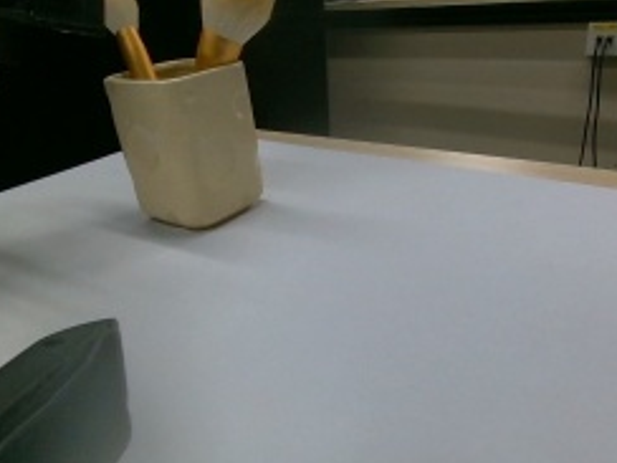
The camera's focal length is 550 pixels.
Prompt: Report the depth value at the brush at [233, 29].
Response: 373 millimeters

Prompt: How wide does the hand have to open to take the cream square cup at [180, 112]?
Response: 94 millimeters

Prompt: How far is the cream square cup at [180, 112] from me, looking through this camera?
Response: 365 millimeters

